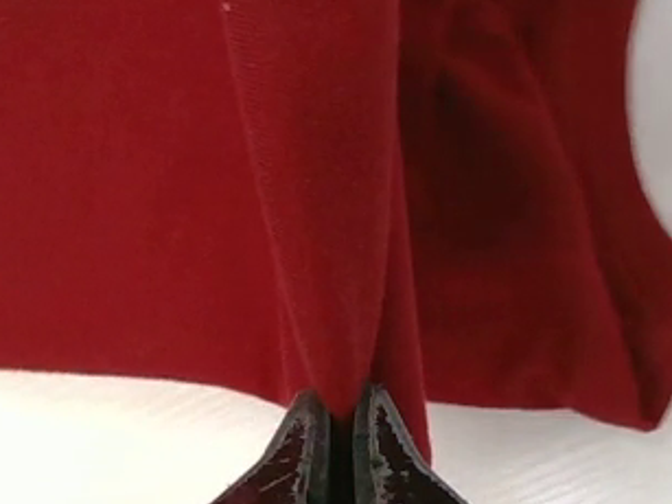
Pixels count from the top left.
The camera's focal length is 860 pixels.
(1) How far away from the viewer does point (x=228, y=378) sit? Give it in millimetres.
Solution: 257 mm
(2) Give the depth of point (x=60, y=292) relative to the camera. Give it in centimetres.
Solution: 26.2 cm
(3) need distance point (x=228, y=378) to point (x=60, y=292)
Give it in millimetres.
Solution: 58 mm
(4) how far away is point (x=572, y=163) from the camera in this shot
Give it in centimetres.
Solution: 24.6 cm
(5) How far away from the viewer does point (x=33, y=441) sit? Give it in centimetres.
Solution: 27.4 cm
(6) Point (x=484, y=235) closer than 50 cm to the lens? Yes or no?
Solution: yes
